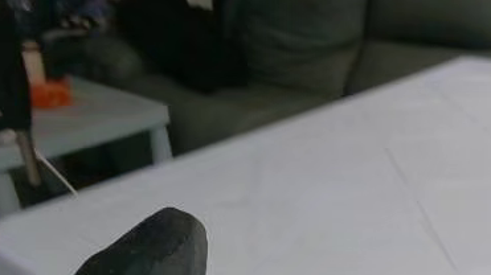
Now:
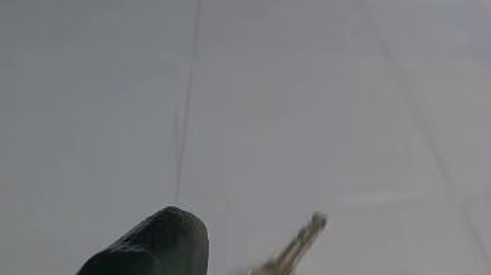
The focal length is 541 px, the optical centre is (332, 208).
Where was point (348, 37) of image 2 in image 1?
out of view
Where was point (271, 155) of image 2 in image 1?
[490, 241]
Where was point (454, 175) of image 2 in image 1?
out of view
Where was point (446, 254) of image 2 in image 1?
out of view
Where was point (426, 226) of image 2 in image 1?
out of view
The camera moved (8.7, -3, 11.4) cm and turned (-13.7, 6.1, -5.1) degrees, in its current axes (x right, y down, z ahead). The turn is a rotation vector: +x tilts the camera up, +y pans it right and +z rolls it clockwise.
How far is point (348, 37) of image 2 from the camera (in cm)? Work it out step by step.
In image 1: out of view, so can't triangulate
Depth by eye ≈ 32.9 cm
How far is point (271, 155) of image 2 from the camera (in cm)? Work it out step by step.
In image 1: (490, 241)
Lens distortion: small
Without the rotation = (490, 241) rotated by (13.7, -6.1, 5.1) degrees = (433, 123)
Shift in x = 433 − 271 = 162 px
Pixels from centre = 433 − 332 = 101 px
Depth = (focal length × move right − pixels from centre × move ahead) ÷ shift = (541 × 8.7 − 101 × 11.4) ÷ 162 = (4706.7 − 1151.4) ÷ 162 = 3555.3 ÷ 162 = 21.9 cm
